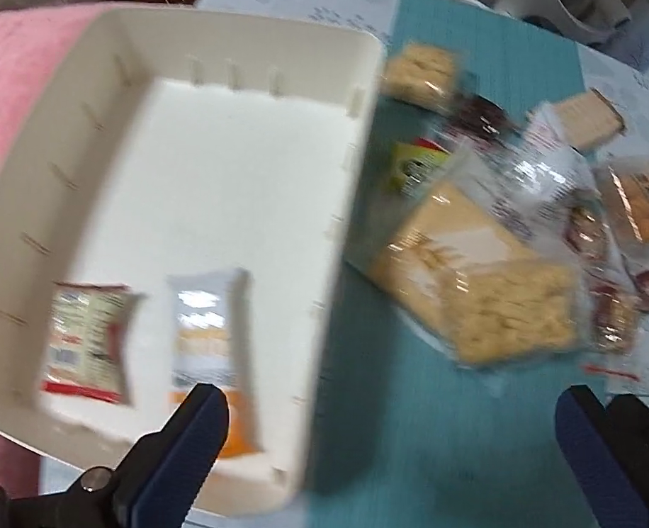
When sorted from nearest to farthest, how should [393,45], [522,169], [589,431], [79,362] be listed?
[589,431]
[79,362]
[522,169]
[393,45]

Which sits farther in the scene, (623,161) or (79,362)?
(623,161)

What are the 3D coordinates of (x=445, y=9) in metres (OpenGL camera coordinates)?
(0.128, 0.291, -0.423)

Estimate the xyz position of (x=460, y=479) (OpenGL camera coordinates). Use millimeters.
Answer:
(92, -153, -270)

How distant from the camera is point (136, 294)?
0.300 meters

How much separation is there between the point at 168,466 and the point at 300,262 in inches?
9.22

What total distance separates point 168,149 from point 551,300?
315 millimetres

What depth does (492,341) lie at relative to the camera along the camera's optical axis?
26.0 cm

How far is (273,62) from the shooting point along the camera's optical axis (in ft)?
1.067

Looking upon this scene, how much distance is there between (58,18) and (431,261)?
2.383 feet

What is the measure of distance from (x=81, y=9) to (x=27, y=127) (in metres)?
0.492

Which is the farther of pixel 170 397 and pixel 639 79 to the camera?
pixel 639 79

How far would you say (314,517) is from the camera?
25.8 centimetres

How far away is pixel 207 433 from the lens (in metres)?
0.100

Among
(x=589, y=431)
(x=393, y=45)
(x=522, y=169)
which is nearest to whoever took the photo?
(x=589, y=431)

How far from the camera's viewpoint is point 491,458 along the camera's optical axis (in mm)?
276

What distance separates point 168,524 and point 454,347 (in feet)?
0.749

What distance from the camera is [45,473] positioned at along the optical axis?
25.0cm

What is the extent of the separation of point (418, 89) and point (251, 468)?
315 mm

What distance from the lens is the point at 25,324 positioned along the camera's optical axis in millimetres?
283

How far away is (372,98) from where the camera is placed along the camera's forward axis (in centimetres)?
26.0

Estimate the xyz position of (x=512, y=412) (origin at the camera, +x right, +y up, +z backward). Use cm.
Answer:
(13.6, -11.1, -28.7)

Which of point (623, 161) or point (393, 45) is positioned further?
point (393, 45)
